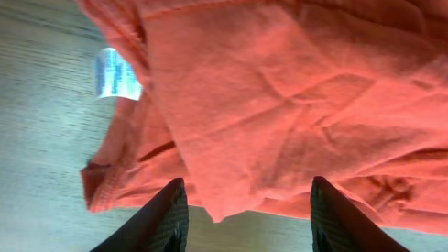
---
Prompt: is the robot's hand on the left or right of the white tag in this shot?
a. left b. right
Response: b

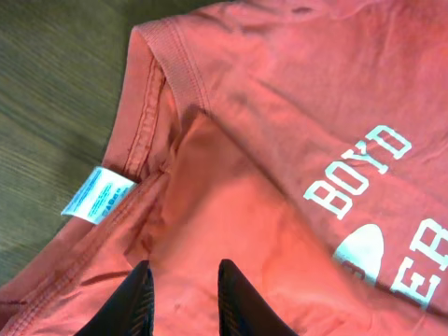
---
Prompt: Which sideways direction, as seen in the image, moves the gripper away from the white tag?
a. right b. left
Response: a

